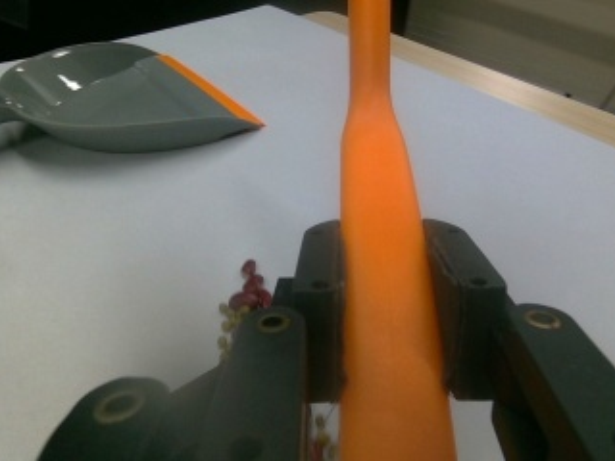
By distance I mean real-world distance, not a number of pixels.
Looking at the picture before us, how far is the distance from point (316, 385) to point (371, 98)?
0.291 ft

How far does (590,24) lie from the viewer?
1.109 meters

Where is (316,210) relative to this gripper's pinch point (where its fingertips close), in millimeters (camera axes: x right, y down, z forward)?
(-13, -18, 143)

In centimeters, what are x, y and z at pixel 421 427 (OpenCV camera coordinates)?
(2.0, 3.4, 7.1)

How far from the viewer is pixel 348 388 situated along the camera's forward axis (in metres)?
0.079

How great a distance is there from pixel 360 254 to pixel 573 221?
210 mm

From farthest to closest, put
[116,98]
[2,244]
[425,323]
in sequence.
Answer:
[116,98] → [2,244] → [425,323]

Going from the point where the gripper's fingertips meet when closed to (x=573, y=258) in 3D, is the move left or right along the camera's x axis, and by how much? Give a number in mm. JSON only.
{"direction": "right", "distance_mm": 128}

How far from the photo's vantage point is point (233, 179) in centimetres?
28.2

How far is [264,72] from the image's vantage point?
0.408 meters

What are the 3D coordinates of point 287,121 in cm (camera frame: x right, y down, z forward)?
(-1.5, -8.7, 33.6)

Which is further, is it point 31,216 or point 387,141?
point 31,216

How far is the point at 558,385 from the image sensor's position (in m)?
0.052

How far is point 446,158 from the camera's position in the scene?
291mm

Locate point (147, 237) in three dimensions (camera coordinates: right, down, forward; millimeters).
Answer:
(-90, 4, 243)

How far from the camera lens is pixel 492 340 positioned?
73mm

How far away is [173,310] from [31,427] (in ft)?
0.220

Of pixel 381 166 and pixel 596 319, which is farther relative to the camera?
pixel 596 319

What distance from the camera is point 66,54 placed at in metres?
0.377

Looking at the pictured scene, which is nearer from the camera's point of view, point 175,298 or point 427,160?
point 175,298

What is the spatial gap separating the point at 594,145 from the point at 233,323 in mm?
293

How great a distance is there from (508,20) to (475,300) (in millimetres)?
1503

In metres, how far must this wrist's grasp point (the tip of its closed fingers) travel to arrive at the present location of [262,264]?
0.121

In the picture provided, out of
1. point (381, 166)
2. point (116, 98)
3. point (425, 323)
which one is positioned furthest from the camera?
point (116, 98)

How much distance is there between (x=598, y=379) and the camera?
2.05 inches

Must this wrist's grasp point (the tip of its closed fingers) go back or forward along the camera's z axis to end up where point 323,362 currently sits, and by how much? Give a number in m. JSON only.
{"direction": "back", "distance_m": 0.034}

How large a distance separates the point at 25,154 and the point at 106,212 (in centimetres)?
10.2
